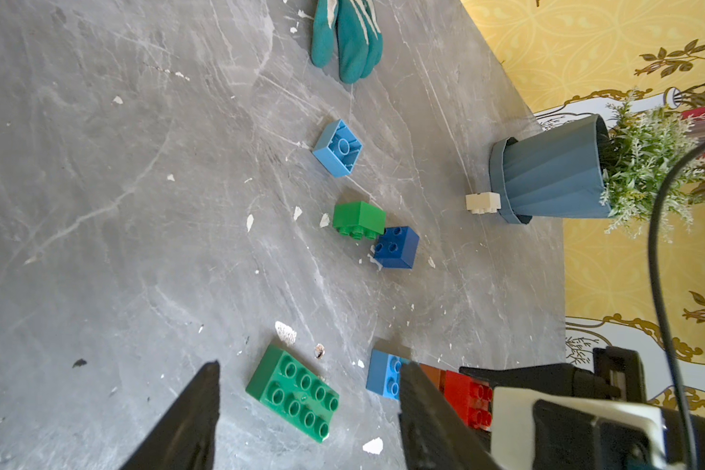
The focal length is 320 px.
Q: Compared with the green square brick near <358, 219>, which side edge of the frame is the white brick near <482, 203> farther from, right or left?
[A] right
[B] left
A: B
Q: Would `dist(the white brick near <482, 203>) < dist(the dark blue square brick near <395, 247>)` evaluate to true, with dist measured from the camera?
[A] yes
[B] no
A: B
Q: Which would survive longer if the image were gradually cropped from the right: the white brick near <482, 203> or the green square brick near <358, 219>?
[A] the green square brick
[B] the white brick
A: A
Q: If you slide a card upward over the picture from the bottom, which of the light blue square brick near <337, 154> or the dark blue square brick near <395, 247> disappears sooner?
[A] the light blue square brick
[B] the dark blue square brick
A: B
